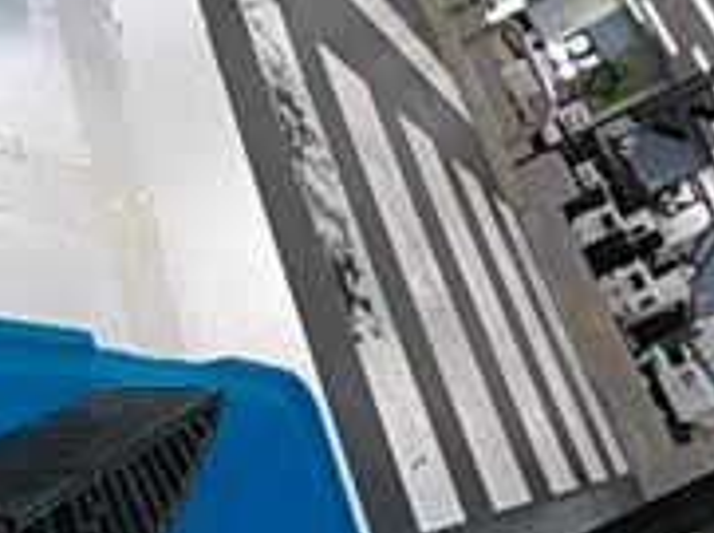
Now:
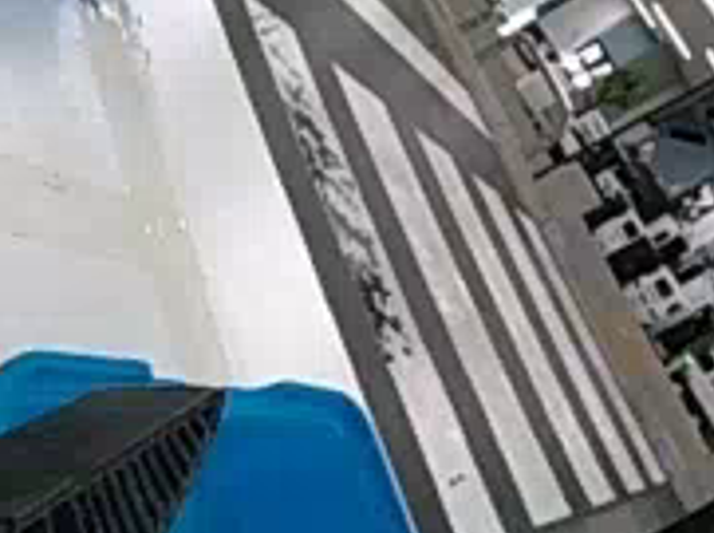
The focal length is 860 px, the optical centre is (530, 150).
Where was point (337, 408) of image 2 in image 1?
[287, 387]
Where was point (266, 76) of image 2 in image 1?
[247, 51]
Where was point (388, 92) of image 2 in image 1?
[371, 75]
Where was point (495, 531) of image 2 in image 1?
[454, 514]
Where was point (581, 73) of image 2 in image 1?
[567, 63]
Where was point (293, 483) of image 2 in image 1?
[238, 458]
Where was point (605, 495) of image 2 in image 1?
[567, 483]
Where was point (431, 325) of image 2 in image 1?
[403, 309]
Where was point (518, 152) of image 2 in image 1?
[499, 139]
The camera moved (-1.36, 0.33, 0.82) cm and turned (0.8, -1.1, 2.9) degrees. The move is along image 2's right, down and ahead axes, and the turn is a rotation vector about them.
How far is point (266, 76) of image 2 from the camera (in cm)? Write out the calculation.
Match in image 1: (247, 51)
Lens distortion: small
Corrected for the turn = (247, 51) rotated by (-0.8, 1.1, -2.9) degrees = (261, 78)
Disparity in x = 261 − 266 = -5 px, too small to triangulate
Depth by eye ≈ 308.3 cm
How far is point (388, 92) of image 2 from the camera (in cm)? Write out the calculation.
Match in image 1: (371, 75)
Lens distortion: small
Corrected for the turn = (371, 75) rotated by (-0.8, 1.1, -2.9) degrees = (385, 95)
Disparity in x = 385 − 388 = -3 px, too small to triangulate
Depth by eye ≈ 470.4 cm
